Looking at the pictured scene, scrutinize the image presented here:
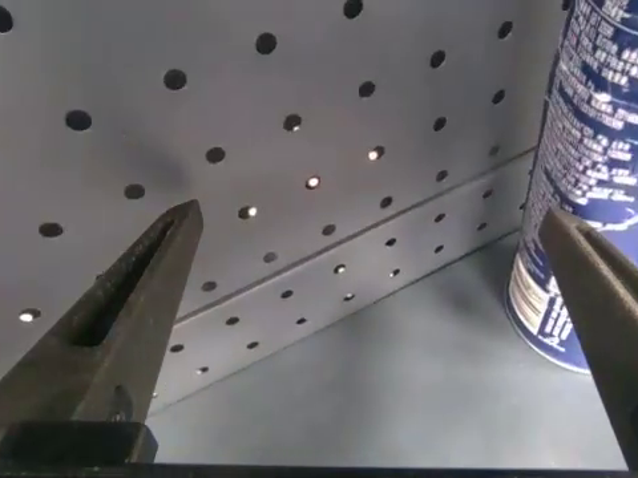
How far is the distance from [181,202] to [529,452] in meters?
0.16

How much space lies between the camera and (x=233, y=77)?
0.375 feet

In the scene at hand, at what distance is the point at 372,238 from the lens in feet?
0.59

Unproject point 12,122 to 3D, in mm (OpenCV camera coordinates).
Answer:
(-69, -26, 101)

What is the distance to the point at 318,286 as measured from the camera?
0.19 m

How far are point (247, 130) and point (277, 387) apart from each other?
4.99 inches

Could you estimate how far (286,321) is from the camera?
7.80 inches

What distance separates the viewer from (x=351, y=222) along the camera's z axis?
0.557 feet

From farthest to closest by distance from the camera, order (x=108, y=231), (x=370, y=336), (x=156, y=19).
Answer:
(x=370, y=336)
(x=108, y=231)
(x=156, y=19)

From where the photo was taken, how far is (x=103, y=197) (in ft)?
0.40

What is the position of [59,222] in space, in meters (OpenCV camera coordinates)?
(-0.071, -0.005, 0.122)

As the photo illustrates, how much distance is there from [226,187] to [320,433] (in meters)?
0.12

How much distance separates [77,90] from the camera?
0.335 ft

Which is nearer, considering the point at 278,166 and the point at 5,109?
the point at 5,109

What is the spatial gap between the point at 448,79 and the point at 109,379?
127 millimetres

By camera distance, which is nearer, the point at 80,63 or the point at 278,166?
the point at 80,63

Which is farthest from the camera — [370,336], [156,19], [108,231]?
[370,336]

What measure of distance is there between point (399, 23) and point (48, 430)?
4.82 inches

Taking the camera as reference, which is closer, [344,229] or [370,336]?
[344,229]

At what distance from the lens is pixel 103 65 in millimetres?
101

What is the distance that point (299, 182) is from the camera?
14.6cm

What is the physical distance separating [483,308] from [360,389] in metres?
0.07

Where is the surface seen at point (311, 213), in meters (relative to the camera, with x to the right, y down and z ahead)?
(-0.002, -0.009, 0.158)
